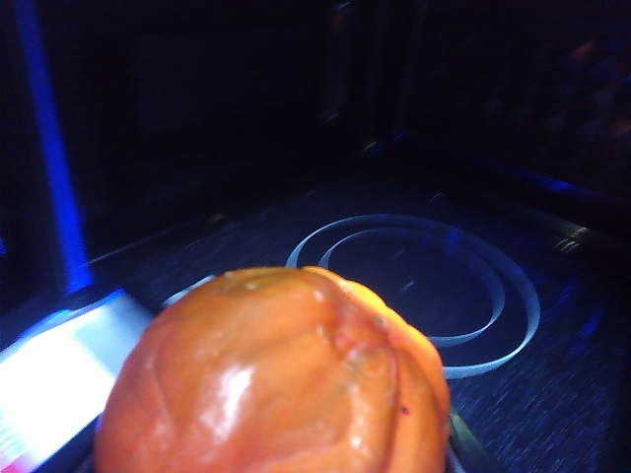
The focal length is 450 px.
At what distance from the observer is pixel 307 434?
6.9 centimetres

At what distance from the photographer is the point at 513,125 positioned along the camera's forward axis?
405mm

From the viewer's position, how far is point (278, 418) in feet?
0.229

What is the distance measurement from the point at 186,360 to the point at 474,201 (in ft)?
1.197

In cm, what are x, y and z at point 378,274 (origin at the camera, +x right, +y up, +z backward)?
(3.8, -2.6, -30.0)

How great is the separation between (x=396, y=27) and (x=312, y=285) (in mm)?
397

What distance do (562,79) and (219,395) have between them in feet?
1.297

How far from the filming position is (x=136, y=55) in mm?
257

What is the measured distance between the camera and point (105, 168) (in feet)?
0.857

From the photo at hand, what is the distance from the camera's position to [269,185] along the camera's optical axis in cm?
38.7

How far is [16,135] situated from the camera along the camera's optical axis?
21.6 cm

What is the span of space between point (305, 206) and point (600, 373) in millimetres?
228

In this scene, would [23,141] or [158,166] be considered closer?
[23,141]

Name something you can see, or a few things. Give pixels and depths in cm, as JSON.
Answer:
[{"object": "orange", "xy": [277, 374], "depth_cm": 7.3}, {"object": "ringed turntable", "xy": [434, 297], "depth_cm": 28.6}]

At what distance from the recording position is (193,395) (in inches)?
2.80

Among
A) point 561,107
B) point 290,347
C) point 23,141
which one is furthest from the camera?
point 561,107

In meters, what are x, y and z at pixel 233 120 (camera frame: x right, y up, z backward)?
(-0.066, 0.086, -0.338)

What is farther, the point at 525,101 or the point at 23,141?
the point at 525,101
